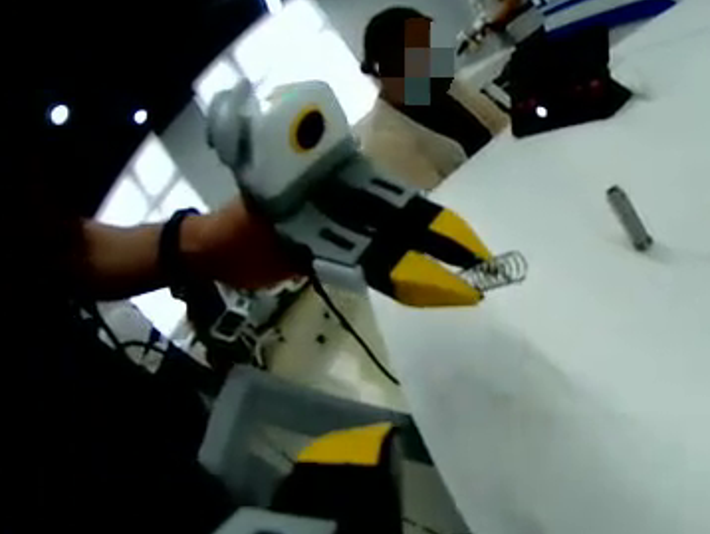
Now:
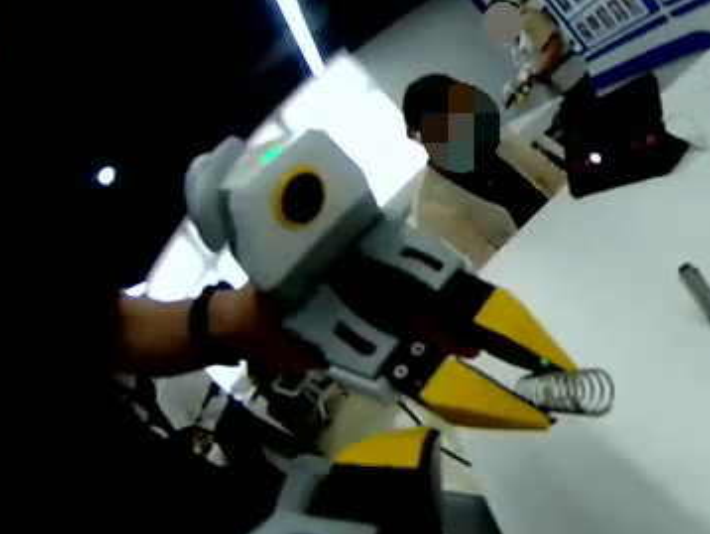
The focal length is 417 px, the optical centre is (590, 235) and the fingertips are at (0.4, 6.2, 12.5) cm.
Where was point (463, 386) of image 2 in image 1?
[420, 268]
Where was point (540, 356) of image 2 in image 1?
[476, 254]
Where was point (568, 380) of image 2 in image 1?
[493, 265]
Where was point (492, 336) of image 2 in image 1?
[441, 239]
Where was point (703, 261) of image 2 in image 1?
[629, 187]
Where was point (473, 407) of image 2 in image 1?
[426, 281]
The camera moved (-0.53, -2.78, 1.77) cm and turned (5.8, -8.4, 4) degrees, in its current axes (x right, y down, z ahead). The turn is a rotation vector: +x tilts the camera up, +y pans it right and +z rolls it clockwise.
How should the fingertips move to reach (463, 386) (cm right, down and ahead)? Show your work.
In image 1: (420, 268)
Lens distortion: too large to triangulate
Estimated depth ≈ 14.1 cm
Right of the camera ≈ -4.7 cm
Down from the camera ≈ 5.5 cm
From the fingertips = (right, down, depth) - fingertips = (-4.7, 5.5, 14.1) - (0.4, 6.2, 12.5) = (-5.1, -0.7, 1.6) cm
Between the fingers? no
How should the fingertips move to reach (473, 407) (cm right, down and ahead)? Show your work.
In image 1: (426, 281)
Lens distortion: too large to triangulate
Estimated depth ≈ 13.6 cm
Right of the camera ≈ -4.2 cm
Down from the camera ≈ 6.2 cm
From the fingertips = (right, down, depth) - fingertips = (-4.2, 6.2, 13.6) - (0.4, 6.2, 12.5) = (-4.6, 0.0, 1.1) cm
Between the fingers? maybe
